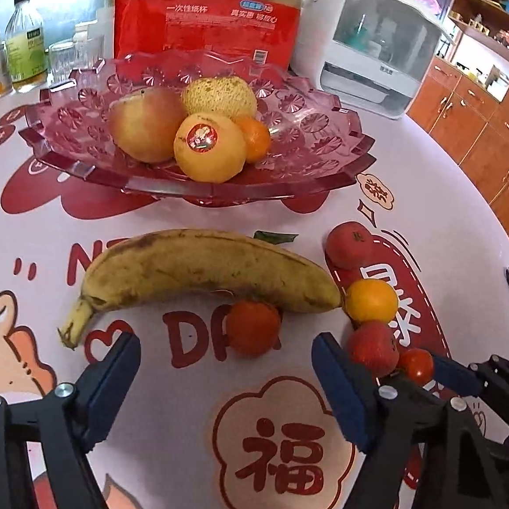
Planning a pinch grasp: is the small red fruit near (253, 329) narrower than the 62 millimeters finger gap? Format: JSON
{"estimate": true}

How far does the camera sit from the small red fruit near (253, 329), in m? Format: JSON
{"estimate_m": 0.128}

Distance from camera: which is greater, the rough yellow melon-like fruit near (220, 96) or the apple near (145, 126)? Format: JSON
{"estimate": "rough yellow melon-like fruit"}

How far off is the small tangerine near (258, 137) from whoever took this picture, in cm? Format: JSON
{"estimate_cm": 20.2}

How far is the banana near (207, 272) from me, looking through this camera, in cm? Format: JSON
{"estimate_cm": 13.4}

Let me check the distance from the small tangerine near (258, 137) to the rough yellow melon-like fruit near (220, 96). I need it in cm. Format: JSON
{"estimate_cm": 5.1}

